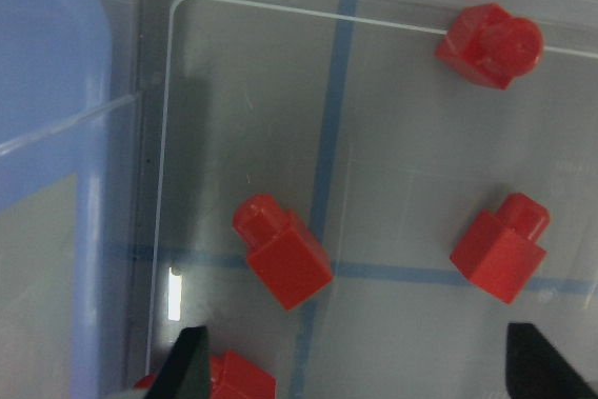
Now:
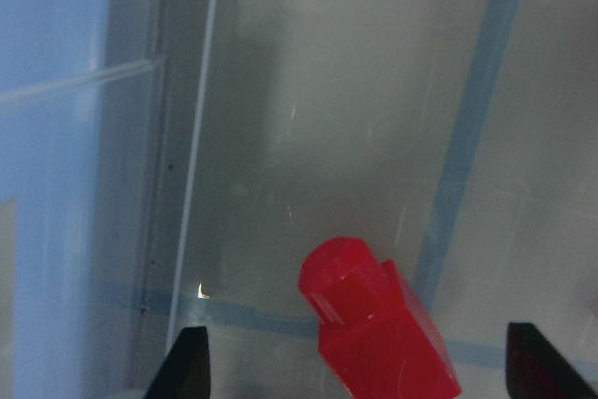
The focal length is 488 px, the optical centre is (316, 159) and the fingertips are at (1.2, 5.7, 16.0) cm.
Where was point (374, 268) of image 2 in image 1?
[276, 210]
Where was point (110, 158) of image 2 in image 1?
[109, 157]
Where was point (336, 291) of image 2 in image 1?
[252, 223]
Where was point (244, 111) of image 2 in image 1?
[192, 121]
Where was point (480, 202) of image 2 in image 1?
[345, 170]
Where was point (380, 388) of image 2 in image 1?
[283, 280]
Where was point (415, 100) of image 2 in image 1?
[295, 108]
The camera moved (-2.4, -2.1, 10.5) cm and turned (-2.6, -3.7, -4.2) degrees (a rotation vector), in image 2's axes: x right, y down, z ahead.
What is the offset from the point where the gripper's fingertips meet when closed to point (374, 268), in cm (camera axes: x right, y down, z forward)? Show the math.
Match in image 1: (276, 210)
Lens distortion: small
Without the rotation = (276, 210) rotated by (2.6, 3.7, 4.2) degrees = (305, 186)
Parallax in y = 186 - 268 = -82 px
Pixels from centre = 186 - 159 = 27 px
Depth = (focal length * move down - pixels from centre * move ahead) / parallax = (488 * (-2.1) - 27 * 10.5) / (-82) = (-1024.8 - 283.5) / (-82) = -1308.3 / (-82) = 16.0 cm
Right of the camera = (x - centre x) * depth / focal length = (374 - 316) * 16.0 / 488 = 1.9 cm
Down from the camera = (y - centre y) * depth / focal length = (268 - 159) * 16.0 / 488 = 3.6 cm
From the fingertips = (right, down, depth) - fingertips = (1.9, 3.6, 16.0) - (1.2, 5.7, 16.0) = (0.7, -2.1, 0.0) cm
Is that point where the fingertips would close? no
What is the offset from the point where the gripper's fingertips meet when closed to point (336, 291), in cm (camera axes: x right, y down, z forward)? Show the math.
Match in image 1: (252, 223)
Lens distortion: small
Without the rotation = (252, 223) rotated by (2.6, 3.7, 4.2) degrees = (280, 197)
Parallax in y = 197 - 291 = -94 px
Pixels from centre = 197 - 159 = 38 px
Depth = (focal length * move down - pixels from centre * move ahead) / parallax = (488 * (-2.1) - 38 * 10.5) / (-94) = (-1024.8 - 399) / (-94) = -1423.8 / (-94) = 15.1 cm
Right of the camera = (x - centre x) * depth / focal length = (336 - 316) * 15.1 / 488 = 0.6 cm
Down from the camera = (y - centre y) * depth / focal length = (291 - 159) * 15.1 / 488 = 4.1 cm
From the fingertips = (right, down, depth) - fingertips = (0.6, 4.1, 15.1) - (1.2, 5.7, 16.0) = (-0.6, -1.6, -0.9) cm
Is that point where the fingertips would close? maybe
